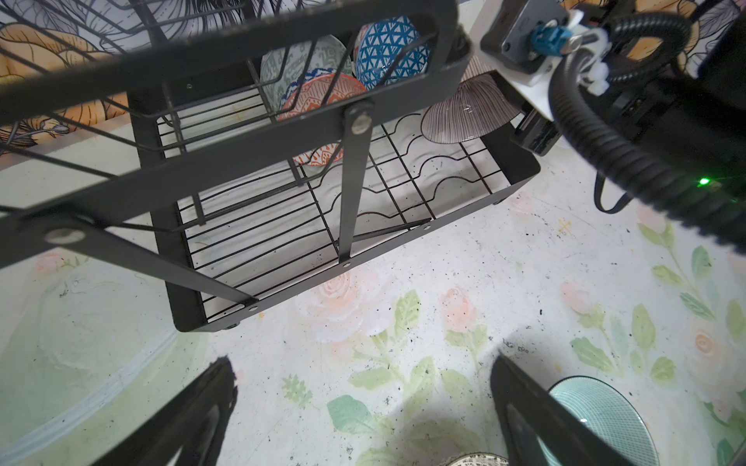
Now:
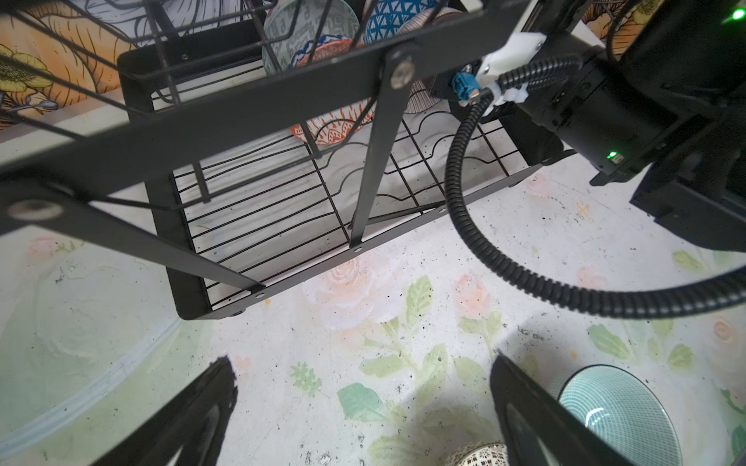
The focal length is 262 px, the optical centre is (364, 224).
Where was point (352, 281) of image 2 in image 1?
[343, 295]
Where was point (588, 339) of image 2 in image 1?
[572, 352]
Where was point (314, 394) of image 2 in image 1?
[304, 406]
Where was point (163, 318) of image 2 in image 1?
[161, 331]
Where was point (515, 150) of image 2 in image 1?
[498, 170]
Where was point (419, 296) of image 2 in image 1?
[407, 310]
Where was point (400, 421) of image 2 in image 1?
[388, 433]
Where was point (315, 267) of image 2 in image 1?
[306, 281]
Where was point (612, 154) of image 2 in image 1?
moved
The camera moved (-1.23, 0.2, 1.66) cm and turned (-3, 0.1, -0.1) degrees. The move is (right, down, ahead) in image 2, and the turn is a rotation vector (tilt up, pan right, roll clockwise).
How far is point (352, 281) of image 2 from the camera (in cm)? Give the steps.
Same point in image 1: (343, 295)
Lens distortion: small
Without the rotation = (343, 295) rotated by (3, -0.1, 0.1) degrees = (343, 280)
Shift in x = 343 - 352 = -9 px, too small to triangulate
Estimated depth ≈ 29.7 cm
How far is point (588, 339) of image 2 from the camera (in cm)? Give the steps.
Same point in image 1: (572, 352)
Lens distortion: small, but non-square pixels can throw off triangulation
Estimated depth ≈ 30.2 cm
